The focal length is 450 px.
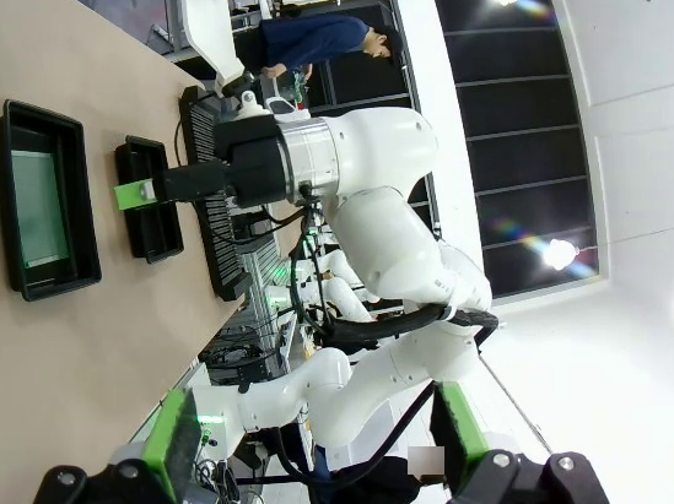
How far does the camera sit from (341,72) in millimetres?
5232

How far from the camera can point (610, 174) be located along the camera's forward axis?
492.7 centimetres

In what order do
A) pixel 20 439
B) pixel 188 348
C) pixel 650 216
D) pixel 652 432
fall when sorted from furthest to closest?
pixel 650 216, pixel 652 432, pixel 188 348, pixel 20 439

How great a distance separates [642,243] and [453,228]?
2.46 meters

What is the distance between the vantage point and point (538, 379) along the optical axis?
13.129 feet

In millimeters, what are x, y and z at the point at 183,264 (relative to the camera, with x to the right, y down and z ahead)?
(-285, 23, 793)

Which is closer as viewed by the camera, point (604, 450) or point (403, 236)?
point (403, 236)

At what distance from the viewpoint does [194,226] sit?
2.896ft

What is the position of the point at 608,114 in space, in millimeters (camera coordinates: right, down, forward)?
(3438, -1725, 4688)

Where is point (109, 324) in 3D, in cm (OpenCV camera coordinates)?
(-28.3, 9.1, 50.0)

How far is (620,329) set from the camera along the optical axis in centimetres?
431.5

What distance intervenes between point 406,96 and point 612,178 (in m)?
2.87

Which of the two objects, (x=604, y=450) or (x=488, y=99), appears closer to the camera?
(x=604, y=450)

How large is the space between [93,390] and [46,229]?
0.619 feet

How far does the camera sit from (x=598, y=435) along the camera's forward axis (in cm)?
302.6

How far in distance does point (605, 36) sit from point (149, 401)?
584.6 cm

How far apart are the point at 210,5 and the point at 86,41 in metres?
0.93

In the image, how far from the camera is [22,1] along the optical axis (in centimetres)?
35.1

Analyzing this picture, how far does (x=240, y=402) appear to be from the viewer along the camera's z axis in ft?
3.17

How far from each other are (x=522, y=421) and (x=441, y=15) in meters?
4.77

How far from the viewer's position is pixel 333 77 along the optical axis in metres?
5.25

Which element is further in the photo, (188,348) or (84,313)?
(188,348)

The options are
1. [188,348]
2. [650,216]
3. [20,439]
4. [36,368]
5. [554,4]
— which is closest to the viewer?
[20,439]
